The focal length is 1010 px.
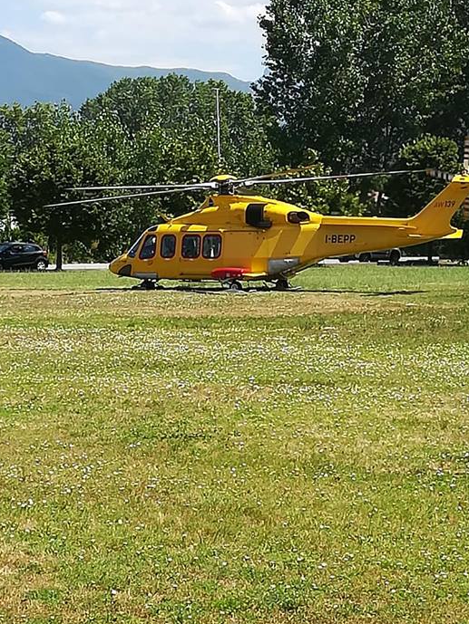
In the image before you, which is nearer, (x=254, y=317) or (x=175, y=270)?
(x=254, y=317)

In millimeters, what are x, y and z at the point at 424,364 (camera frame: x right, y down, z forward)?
(2996, 832, 15996)

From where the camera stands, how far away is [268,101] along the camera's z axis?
258 ft

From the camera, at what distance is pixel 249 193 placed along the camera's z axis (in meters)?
66.4

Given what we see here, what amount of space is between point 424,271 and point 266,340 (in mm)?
30064

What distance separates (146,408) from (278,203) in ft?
66.5

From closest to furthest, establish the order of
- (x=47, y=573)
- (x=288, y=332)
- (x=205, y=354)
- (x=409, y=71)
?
(x=47, y=573)
(x=205, y=354)
(x=288, y=332)
(x=409, y=71)

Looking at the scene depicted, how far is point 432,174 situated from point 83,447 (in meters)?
23.1

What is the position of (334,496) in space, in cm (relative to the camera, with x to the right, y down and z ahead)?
(85, 159, 866)

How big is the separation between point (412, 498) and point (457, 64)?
7262 cm

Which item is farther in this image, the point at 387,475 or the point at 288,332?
the point at 288,332

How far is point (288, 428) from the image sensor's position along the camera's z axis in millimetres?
11261

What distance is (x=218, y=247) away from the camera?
3203 centimetres

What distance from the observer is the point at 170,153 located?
66.0 meters

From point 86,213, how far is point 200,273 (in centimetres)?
2564

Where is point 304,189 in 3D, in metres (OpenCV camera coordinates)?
(4.48, -7.86, 64.88)

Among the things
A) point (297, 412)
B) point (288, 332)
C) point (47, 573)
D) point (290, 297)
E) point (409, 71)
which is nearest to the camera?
point (47, 573)

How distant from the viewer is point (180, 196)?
6205cm

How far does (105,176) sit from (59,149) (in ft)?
9.83

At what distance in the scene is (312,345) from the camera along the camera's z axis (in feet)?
60.8

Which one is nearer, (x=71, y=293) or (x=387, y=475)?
(x=387, y=475)

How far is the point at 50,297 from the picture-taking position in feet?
98.3

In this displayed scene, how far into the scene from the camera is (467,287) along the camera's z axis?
32793 mm
